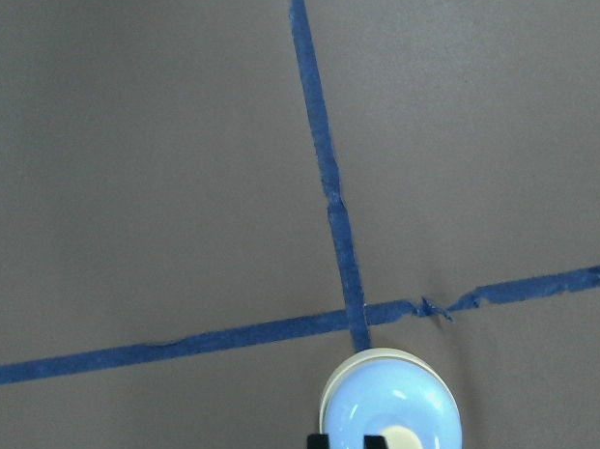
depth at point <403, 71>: 233 mm
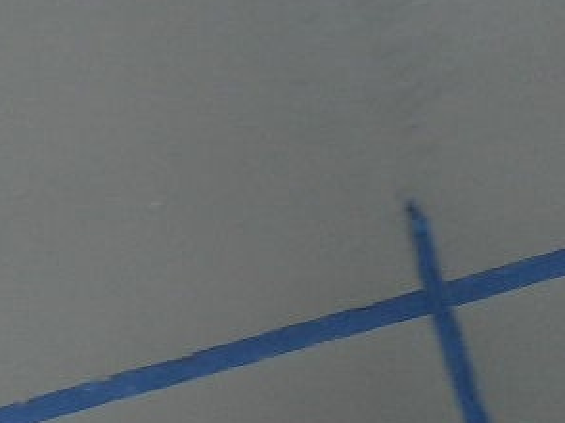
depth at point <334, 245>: 358 mm
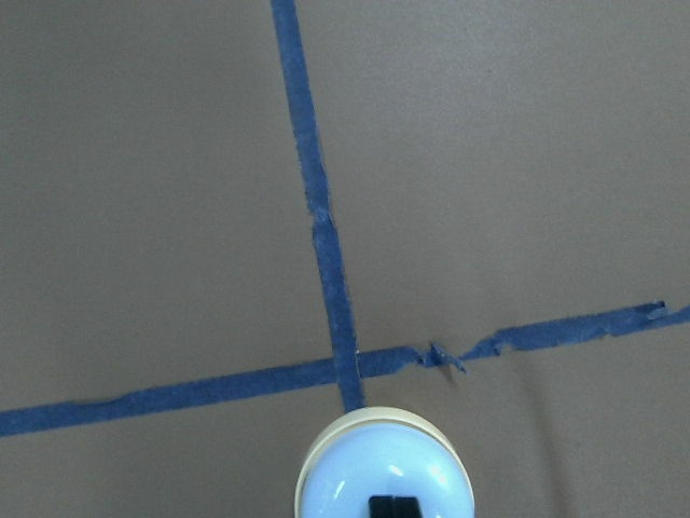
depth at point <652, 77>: 202 mm
